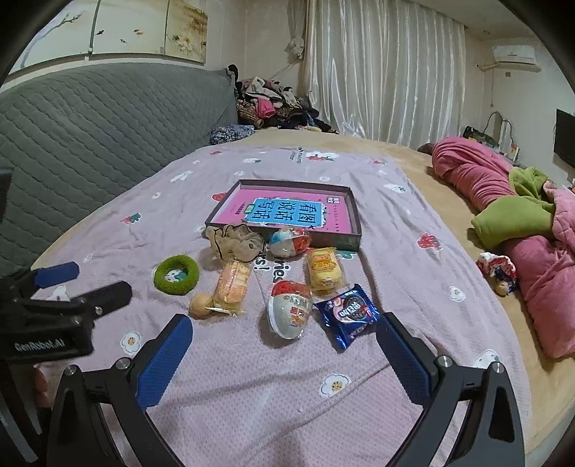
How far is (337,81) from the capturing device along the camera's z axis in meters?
1.917

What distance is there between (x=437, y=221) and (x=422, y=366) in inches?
22.07

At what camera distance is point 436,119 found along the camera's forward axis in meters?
1.982

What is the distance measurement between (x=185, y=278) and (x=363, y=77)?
274.7cm

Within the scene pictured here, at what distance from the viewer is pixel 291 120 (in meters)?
1.761

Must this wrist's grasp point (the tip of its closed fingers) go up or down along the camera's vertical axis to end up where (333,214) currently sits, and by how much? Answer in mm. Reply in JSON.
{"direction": "up", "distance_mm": 119}

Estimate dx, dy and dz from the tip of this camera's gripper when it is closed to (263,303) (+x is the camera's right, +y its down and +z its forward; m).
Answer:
(-0.031, 0.033, 0.157)

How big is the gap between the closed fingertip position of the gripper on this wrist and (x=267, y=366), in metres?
0.121

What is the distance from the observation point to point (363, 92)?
1945mm

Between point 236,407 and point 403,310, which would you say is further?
point 403,310

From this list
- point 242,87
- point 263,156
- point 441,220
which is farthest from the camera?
point 242,87

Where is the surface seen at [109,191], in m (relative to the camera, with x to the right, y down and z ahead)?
(-0.627, -0.213, 0.581)

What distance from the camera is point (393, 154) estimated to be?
112.1 cm

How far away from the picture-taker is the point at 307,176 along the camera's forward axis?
2.160ft

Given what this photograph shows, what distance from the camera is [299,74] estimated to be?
2037 mm

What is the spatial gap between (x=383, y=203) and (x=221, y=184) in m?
0.464

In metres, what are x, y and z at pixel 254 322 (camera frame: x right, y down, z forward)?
(-0.039, 0.087, 0.261)

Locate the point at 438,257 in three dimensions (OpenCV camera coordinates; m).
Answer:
(0.302, 0.013, 0.361)

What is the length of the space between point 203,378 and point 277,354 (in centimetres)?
8.7

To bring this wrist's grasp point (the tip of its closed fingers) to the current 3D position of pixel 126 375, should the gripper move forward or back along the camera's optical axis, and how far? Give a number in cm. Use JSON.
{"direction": "back", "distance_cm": 7.4}

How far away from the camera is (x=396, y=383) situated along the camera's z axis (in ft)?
0.631

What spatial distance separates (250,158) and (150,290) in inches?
26.26

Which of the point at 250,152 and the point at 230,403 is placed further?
the point at 250,152

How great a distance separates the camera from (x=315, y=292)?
30.0 centimetres

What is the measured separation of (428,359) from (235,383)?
0.191m

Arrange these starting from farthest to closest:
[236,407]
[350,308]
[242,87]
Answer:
1. [242,87]
2. [350,308]
3. [236,407]

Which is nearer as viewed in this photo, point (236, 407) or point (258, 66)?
point (236, 407)
